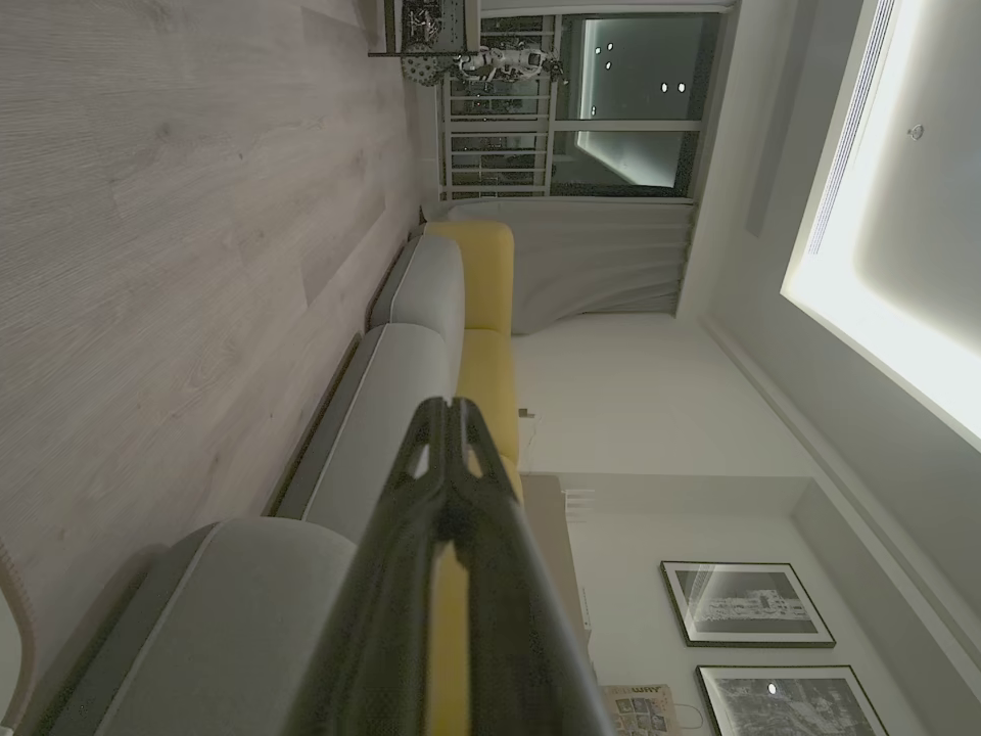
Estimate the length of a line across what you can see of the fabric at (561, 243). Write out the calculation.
Physical size: about 89.4 cm
Edges: (560, 199), (564, 316)
Apparent size = sqrt((564 - 560)^2 + (316 - 199)^2) = 117 px
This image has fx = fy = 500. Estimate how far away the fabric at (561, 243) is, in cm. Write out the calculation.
Depth = focal length * physical size / apparent size = 500 * 89.4 / 117 = 382.1 cm
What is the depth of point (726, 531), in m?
2.593
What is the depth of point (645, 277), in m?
3.935
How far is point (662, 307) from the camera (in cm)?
406.6
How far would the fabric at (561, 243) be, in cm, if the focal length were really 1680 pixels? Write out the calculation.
Depth = focal length * physical size / apparent size = 1680 * 89.4 / 117 = 1283.7 cm
